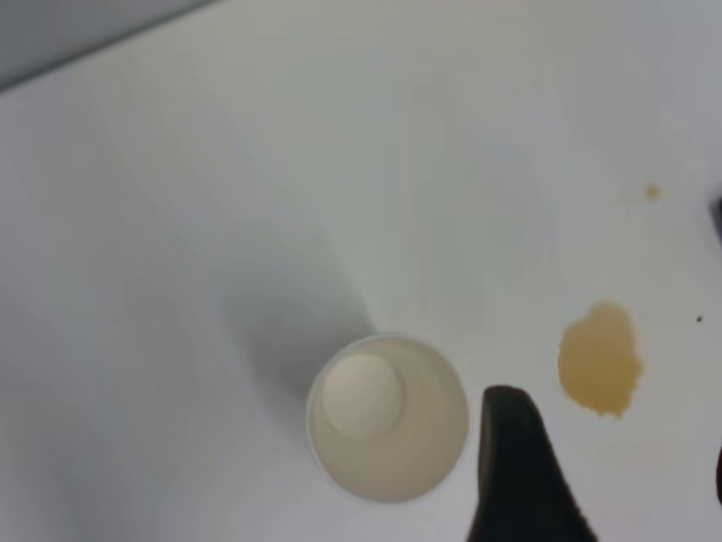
Prompt: How far off is the spot at (328, 226) from whoever took this picture (inches)?
Response: 18.6

Prompt: The spot at (335, 156) is how far from the camera (inches)?
Response: 18.7

Prompt: distance the spot at (513, 69) and the spot at (696, 131)
Report lengths in inches.
Response: 5.7

Prompt: How far does the spot at (650, 106) lie from the point of view of this shot (inches)?
Response: 20.1

Prompt: Tell me the distance between the camera and the spot at (528, 90). Report lengths in inches.
Response: 19.6

Prompt: Give me the depth of the spot at (200, 487). Report lengths in inches.
Response: 17.9

Prompt: I want to know how far the spot at (513, 69) is from the camera. Report lengths in inches.
Response: 19.5

